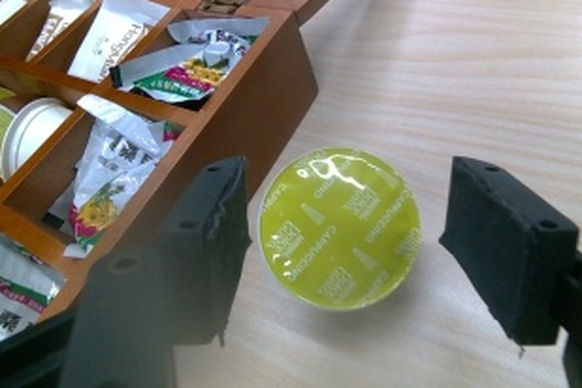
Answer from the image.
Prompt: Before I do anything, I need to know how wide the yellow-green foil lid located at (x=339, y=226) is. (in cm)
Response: Around 5.2 cm

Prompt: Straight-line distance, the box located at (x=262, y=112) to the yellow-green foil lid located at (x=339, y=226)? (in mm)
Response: Around 72 mm

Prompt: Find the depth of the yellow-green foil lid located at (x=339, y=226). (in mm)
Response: Around 133 mm

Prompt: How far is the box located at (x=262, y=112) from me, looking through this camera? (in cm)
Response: Around 18.2 cm

